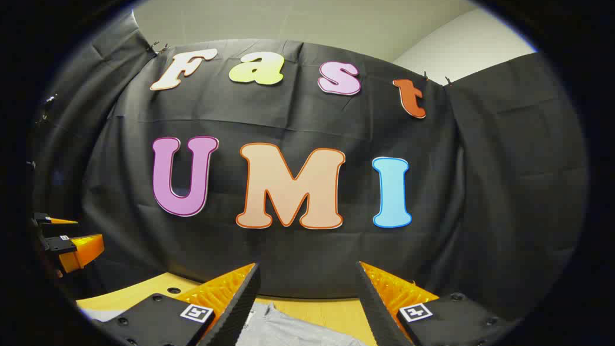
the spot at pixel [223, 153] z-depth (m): 0.639
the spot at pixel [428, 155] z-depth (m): 0.796
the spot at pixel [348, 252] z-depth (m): 0.642
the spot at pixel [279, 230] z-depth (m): 0.639
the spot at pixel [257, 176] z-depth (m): 0.650
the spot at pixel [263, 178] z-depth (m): 0.651
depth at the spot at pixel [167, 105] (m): 0.559
